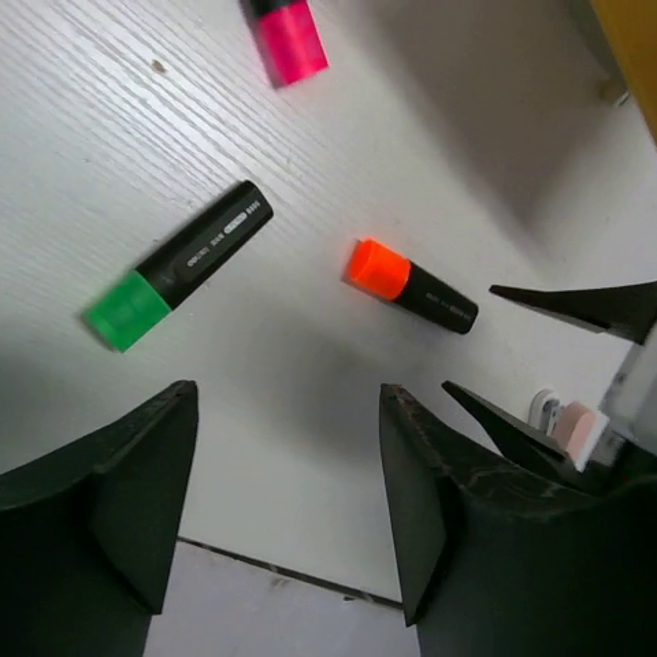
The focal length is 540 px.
How far ahead of the fingertips, along the approach axis, is the pink highlighter at 286,28?
=> It's 19.2 centimetres.
How far ahead of the fingertips, along the approach axis, is the green highlighter at 153,290?
=> It's 9.4 centimetres.
Sideways distance, fingertips to the green highlighter at 153,290?
=> Estimate: 6.7 centimetres to the left.
Is the pointing axis of your fingers within 1 centimetre of the pink highlighter at 286,28? Return a boolean.
=> false
